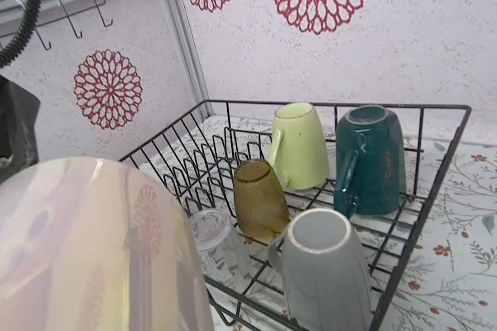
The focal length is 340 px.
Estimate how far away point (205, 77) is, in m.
0.940
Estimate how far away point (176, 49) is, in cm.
90.2
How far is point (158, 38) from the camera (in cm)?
85.9
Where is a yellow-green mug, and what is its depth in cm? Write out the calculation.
Location: (299, 148)
Edges: (270, 151), (325, 142)
Apparent span = sqrt((325 - 270)^2 + (151 - 142)^2) = 56 px
True span: about 8.2 cm
Depth = focal length * true span / apparent span = 340 * 8.2 / 56 = 49.8 cm
